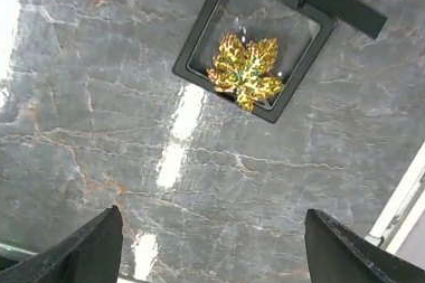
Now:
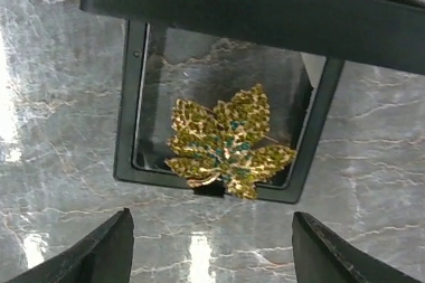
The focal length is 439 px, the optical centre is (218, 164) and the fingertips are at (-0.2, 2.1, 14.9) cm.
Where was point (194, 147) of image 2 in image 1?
[227, 65]
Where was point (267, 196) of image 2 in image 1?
[258, 112]
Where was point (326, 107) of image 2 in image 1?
[307, 68]
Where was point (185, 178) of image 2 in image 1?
[214, 84]
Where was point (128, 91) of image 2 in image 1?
[199, 21]
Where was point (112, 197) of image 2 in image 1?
[161, 88]
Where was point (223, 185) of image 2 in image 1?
[235, 95]
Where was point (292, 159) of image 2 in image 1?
[280, 91]
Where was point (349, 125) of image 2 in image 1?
[318, 86]
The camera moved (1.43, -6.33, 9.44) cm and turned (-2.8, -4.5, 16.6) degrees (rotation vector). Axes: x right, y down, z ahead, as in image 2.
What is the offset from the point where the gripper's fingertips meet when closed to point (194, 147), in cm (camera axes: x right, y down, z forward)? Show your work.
In image 1: (227, 65)
Lens distortion: small
Without the rotation = (227, 65) rotated by (2.8, 4.5, -16.6) degrees = (229, 39)
Disparity in y = 39 - 147 = -108 px
Pixels from centre = 39 - 164 = -125 px
Depth = (focal length · move down - pixels from centre · move ahead) / disparity = (439 · (-6.33) - (-125) · 9.44) / (-108) = (-2778.87 - (-1180)) / (-108) = -1598.87 / (-108) = 14.8 cm
Right of the camera = (x - centre x) · depth / focal length = (194 - 218) · 14.8 / 439 = -0.8 cm
Down from the camera = (y - centre y) · depth / focal length = (147 - 164) · 14.8 / 439 = -0.6 cm
From the fingertips = (right, down, depth) - fingertips = (-0.8, -0.6, 14.8) - (-0.2, 2.1, 14.9) = (-0.6, -2.7, -0.1) cm
Would closing now pinch that exact spot? no
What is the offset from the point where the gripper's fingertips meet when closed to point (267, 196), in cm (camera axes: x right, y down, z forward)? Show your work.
In image 1: (258, 112)
Lens distortion: small
Without the rotation = (258, 112) rotated by (2.8, 4.5, -16.6) degrees = (273, 75)
Disparity in y = 75 - 196 = -121 px
Pixels from centre = 75 - 164 = -89 px
Depth = (focal length · move down - pixels from centre · move ahead) / disparity = (439 · (-6.33) - (-89) · 9.44) / (-121) = (-2778.87 - (-840.16)) / (-121) = -1938.71 / (-121) = 16.0 cm
Right of the camera = (x - centre x) · depth / focal length = (267 - 218) · 16.0 / 439 = 1.8 cm
Down from the camera = (y - centre y) · depth / focal length = (196 - 164) · 16.0 / 439 = 1.2 cm
From the fingertips = (right, down, depth) - fingertips = (1.8, 1.2, 16.0) - (-0.2, 2.1, 14.9) = (2.0, -0.9, 1.1) cm
Would closing now pinch that exact spot? maybe
